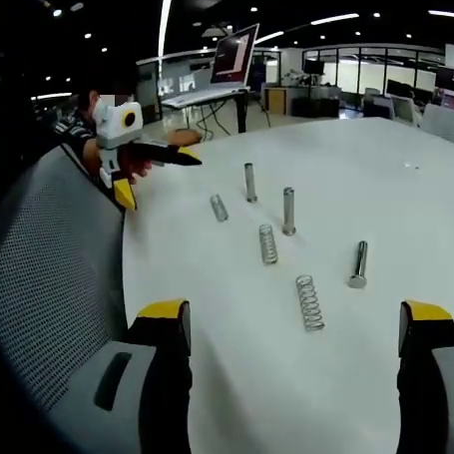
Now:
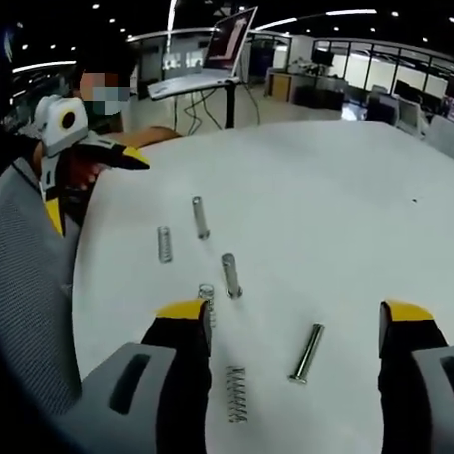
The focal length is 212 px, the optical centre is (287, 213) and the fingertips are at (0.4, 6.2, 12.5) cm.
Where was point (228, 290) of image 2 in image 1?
[283, 230]
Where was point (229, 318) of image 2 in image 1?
[287, 251]
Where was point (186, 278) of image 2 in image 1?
[241, 231]
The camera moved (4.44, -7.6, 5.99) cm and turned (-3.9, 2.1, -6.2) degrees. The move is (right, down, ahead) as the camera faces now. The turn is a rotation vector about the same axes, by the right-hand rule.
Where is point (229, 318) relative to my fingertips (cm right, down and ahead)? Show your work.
Match in image 1: (287, 251)
Lens distortion: too large to triangulate
Depth ≈ 17.7 cm
Right of the camera ≈ -5.4 cm
Down from the camera ≈ 9.9 cm
Offset = (right, down, depth) − fingertips = (-5.4, 9.9, 17.7) − (0.4, 6.2, 12.5) = (-5.8, 3.7, 5.2) cm
Between the fingers? no
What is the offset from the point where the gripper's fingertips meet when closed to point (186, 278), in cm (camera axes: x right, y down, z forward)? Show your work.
Match in image 1: (241, 231)
Lens distortion: too large to triangulate
Depth ≈ 20.4 cm
Right of the camera ≈ -11.0 cm
Down from the camera ≈ 7.1 cm
Offset = (right, down, depth) − fingertips = (-11.0, 7.1, 20.4) − (0.4, 6.2, 12.5) = (-11.4, 0.9, 7.9) cm
Between the fingers? no
